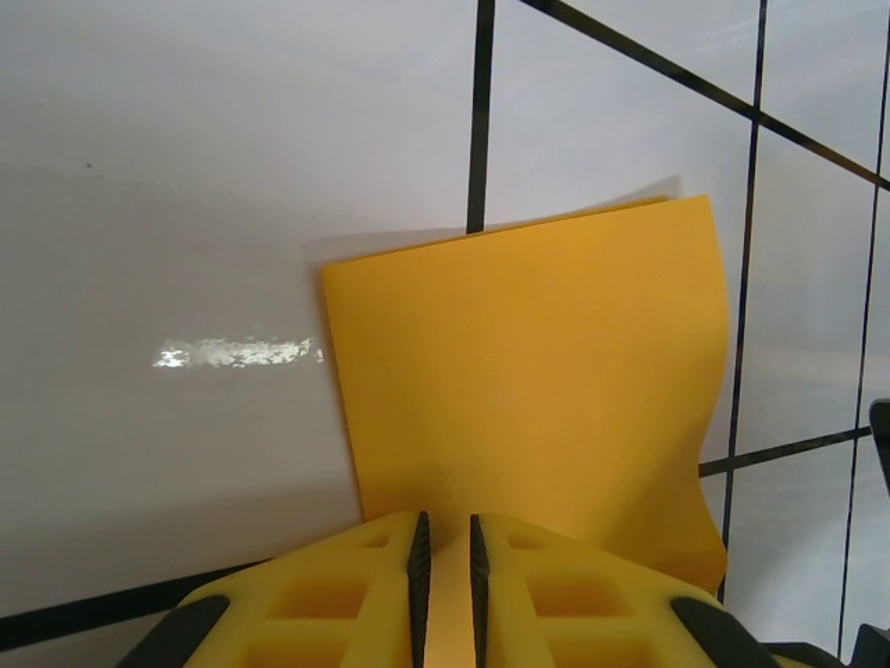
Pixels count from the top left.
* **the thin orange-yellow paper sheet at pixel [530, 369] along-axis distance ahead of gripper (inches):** 1
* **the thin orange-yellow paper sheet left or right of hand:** right
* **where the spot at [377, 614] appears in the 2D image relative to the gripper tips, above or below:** below
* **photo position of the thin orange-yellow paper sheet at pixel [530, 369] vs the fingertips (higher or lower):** higher
